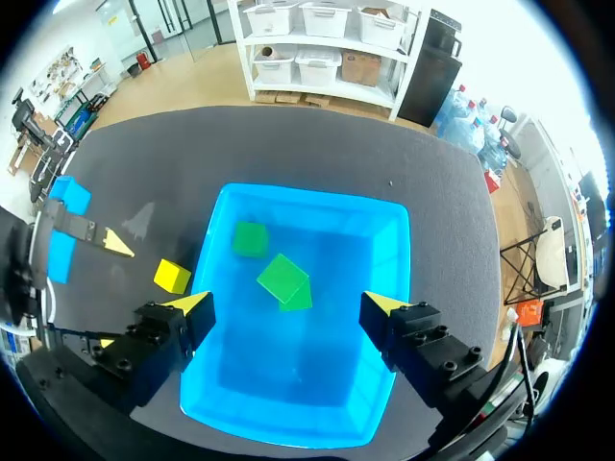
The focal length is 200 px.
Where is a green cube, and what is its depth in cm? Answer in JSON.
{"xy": [251, 242], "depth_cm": 20.6}
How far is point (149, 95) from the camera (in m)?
1.701
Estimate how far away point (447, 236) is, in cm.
21.8
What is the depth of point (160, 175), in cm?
27.9
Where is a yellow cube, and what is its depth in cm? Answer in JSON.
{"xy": [171, 276], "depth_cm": 18.9}
